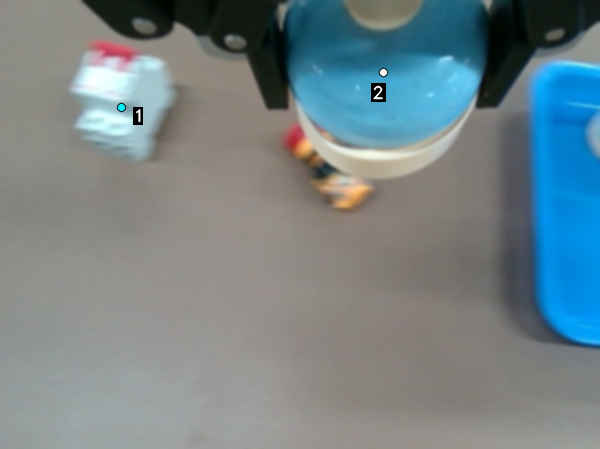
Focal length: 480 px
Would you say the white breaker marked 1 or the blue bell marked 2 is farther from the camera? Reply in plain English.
The white breaker sits farther back.
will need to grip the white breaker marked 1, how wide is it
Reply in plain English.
Close to 77 mm.
